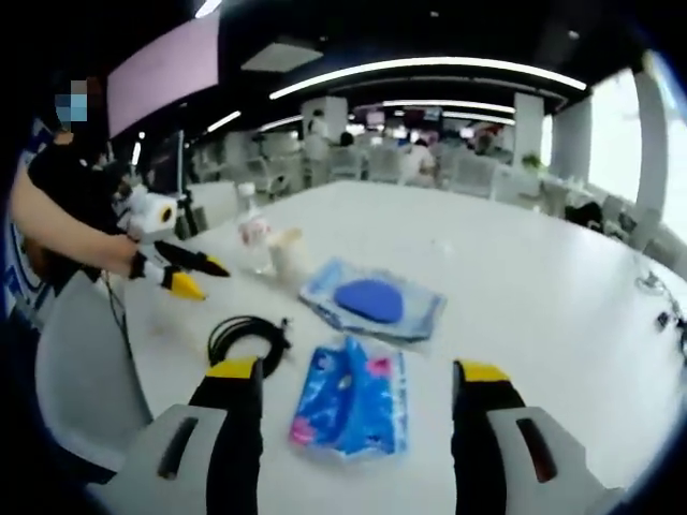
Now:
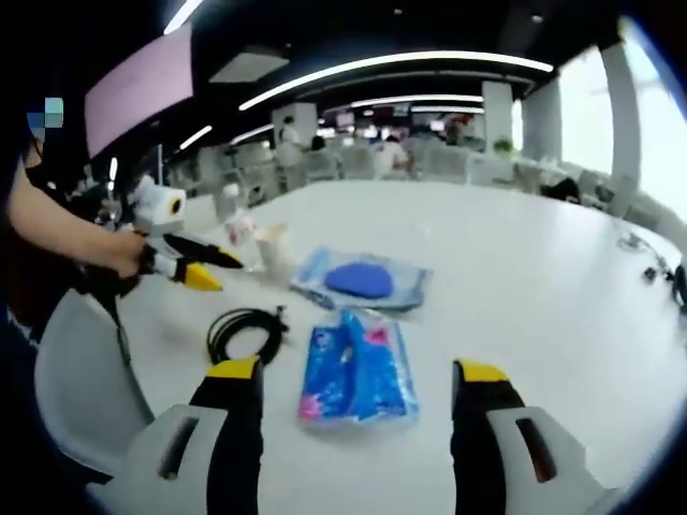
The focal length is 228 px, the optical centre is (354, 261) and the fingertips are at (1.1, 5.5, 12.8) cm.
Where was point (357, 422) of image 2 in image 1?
[345, 456]
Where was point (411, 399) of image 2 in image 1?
[402, 436]
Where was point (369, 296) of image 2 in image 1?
[378, 320]
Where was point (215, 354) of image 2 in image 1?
[215, 360]
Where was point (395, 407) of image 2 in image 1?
[385, 443]
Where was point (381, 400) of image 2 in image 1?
[373, 434]
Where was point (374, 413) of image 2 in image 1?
[363, 448]
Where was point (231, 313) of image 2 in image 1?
[233, 319]
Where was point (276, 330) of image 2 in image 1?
[278, 344]
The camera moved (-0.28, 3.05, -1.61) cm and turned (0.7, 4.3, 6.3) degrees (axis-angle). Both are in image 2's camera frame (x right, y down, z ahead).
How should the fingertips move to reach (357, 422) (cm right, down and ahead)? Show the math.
Match in image 1: (345, 456)
Lens distortion: too large to triangulate
Depth by eye ≈ 14.1 cm
Right of the camera ≈ 0.3 cm
Down from the camera ≈ 12.1 cm
From the fingertips = (right, down, depth) - fingertips = (0.3, 12.1, 14.1) - (1.1, 5.5, 12.8) = (-0.8, 6.6, 1.3) cm
Between the fingers? no
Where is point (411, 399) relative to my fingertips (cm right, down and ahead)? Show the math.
Match in image 1: (402, 436)
Lens distortion: too large to triangulate
Depth by eye ≈ 17.4 cm
Right of the camera ≈ 5.2 cm
Down from the camera ≈ 12.5 cm
From the fingertips = (right, down, depth) - fingertips = (5.2, 12.5, 17.4) - (1.1, 5.5, 12.8) = (4.1, 7.0, 4.6) cm
Between the fingers? no
